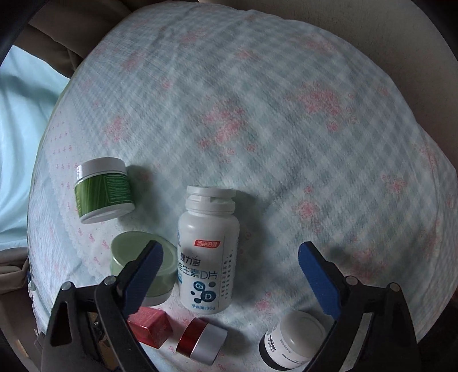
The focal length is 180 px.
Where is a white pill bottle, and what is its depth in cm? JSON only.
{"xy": [209, 229], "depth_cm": 11.7}
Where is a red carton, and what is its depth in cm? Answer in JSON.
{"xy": [150, 326], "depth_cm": 14.6}
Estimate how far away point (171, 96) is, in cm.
16.4
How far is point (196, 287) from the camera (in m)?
0.120
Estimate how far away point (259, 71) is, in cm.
14.0
